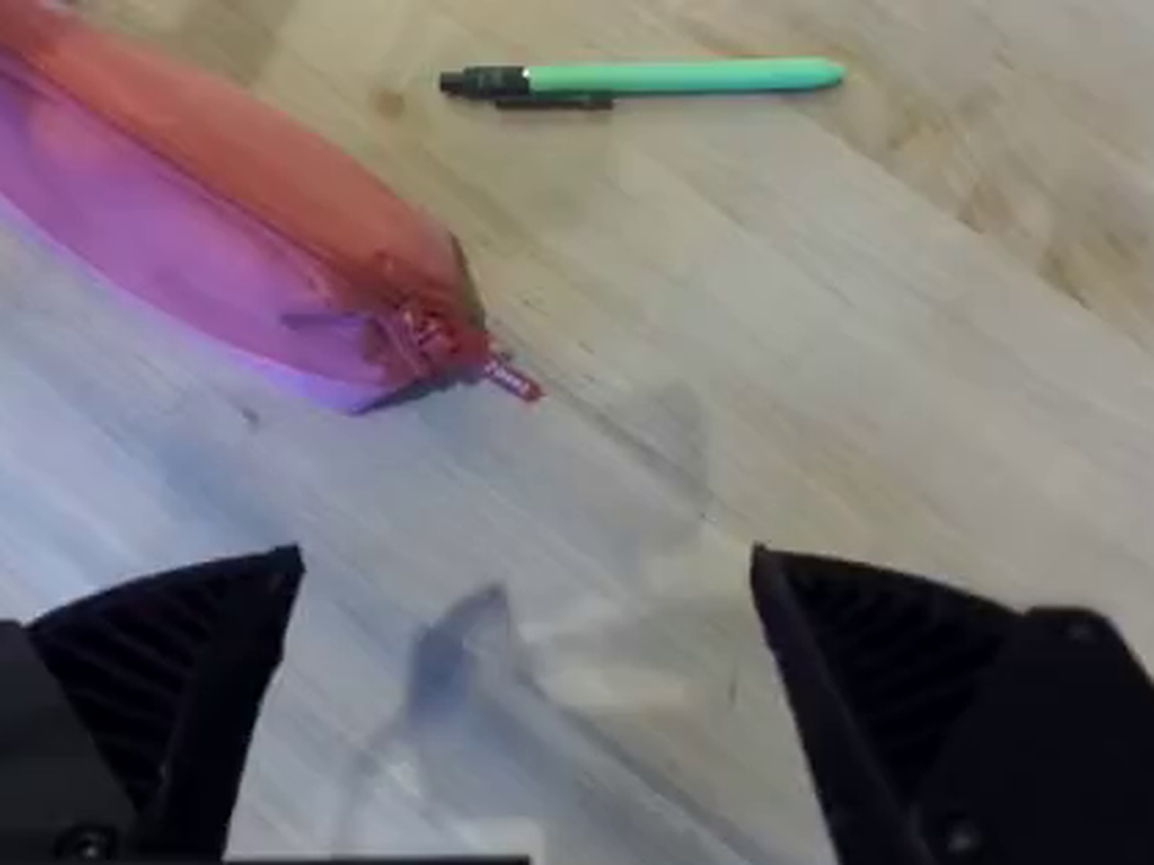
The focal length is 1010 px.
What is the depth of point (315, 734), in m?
0.371
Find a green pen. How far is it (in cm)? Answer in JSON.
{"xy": [645, 81], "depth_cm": 36.8}
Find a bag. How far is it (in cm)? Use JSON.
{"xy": [163, 205], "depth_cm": 30.7}
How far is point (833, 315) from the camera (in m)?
0.362
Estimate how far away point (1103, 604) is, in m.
0.345
